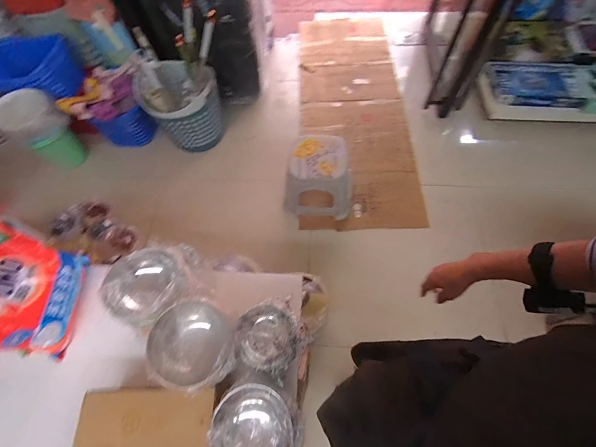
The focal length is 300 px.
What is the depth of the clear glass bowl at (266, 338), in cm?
61.6
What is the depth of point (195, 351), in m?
0.579
